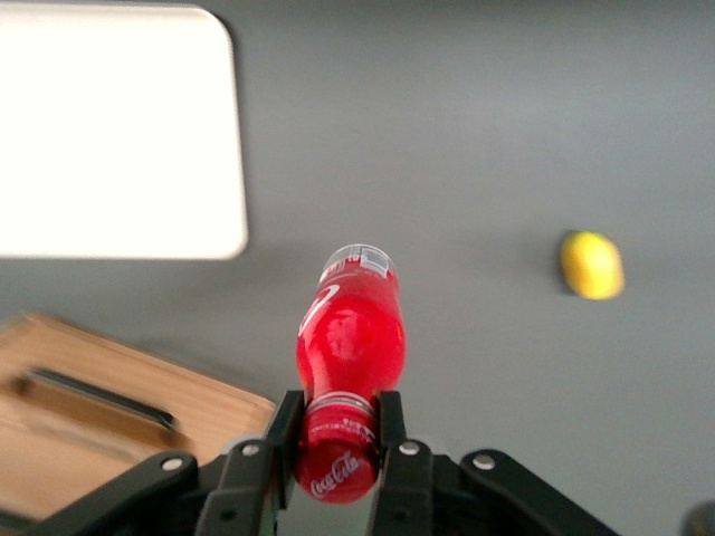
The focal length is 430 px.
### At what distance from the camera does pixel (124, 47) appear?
Roughly 44.3 cm

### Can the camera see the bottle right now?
Yes

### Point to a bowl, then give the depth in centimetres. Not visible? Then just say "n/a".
n/a

